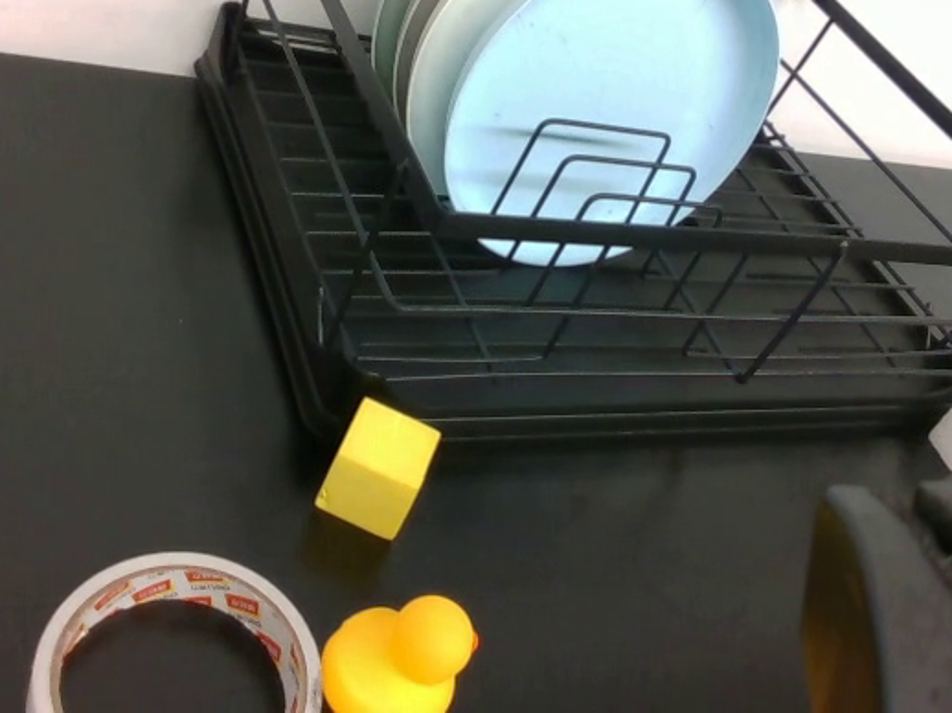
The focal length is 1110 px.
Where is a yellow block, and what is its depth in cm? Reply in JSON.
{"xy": [374, 482], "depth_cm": 44.7}
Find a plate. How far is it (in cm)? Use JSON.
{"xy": [651, 37], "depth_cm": 58.4}
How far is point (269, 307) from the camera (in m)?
0.545
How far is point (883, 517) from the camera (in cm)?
10.2
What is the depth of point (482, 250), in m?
0.621
